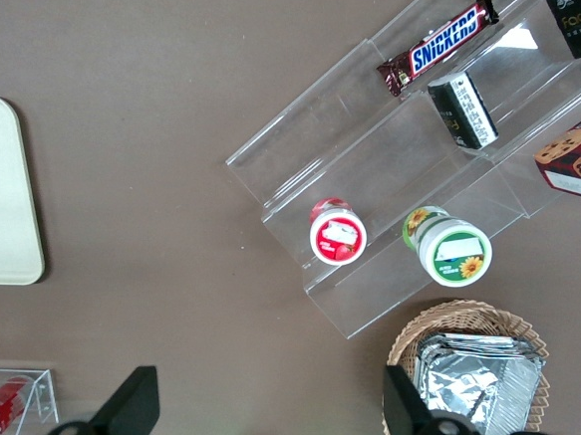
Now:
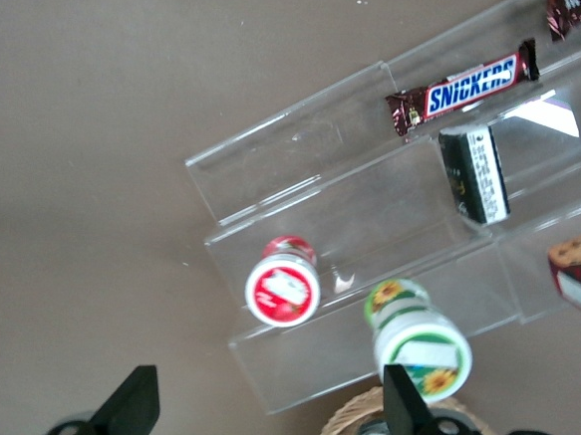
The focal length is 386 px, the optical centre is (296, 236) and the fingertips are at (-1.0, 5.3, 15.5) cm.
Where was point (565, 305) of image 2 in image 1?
[557, 195]
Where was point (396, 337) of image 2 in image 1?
[432, 243]
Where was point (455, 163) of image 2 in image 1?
[446, 107]
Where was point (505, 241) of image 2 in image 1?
[499, 158]
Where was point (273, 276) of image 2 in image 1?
[329, 226]
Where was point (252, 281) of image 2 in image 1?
[313, 235]
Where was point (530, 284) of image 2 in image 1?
[527, 186]
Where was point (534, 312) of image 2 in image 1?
[535, 208]
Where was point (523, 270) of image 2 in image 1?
[519, 177]
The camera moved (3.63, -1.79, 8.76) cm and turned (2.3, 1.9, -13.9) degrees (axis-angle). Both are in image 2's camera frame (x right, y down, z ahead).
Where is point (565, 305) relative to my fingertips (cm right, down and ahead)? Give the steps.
Same point in image 1: (557, 195)
Lens distortion: small
Corrected for the turn = (557, 195) rotated by (-2.3, -1.9, 13.9) degrees = (539, 272)
Parallax in y = 272 − 305 = -33 px
Pixels from centre = 272 − 236 = 36 px
Depth = (focal length × move down − pixels from centre × move ahead) ÷ parallax = (386 × (-1.79) − 36 × 8.76) ÷ (-33) = (-690.94 − 315.36) ÷ (-33) = -1006.3 ÷ (-33) = 30.5 cm
Right of the camera ≈ 21.5 cm
Down from the camera ≈ 5.5 cm
Offset = (right, down, depth) − fingertips = (21.5, 5.5, 30.5) − (-1.0, 5.3, 15.5) = (22.5, 0.2, 15.0) cm
Is that point where the fingertips would close? no
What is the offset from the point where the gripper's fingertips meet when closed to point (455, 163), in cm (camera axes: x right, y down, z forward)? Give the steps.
Same point in image 1: (446, 107)
Lens distortion: small
Corrected for the turn = (446, 107) rotated by (-2.3, -1.9, 13.9) degrees = (454, 163)
Parallax in x = 454 − 455 = -1 px, too small to triangulate
Depth ≈ 30.4 cm
Right of the camera = (x − centre x) × depth ÷ focal length = (455 − 296) × 30.4 ÷ 386 = 12.5 cm
Down from the camera = (y − centre y) × depth ÷ focal length = (163 − 236) × 30.4 ÷ 386 = -5.7 cm
Offset = (right, down, depth) − fingertips = (12.5, -5.7, 30.4) − (-1.0, 5.3, 15.5) = (13.5, -11.0, 14.9) cm
Is that point where the fingertips would close? no
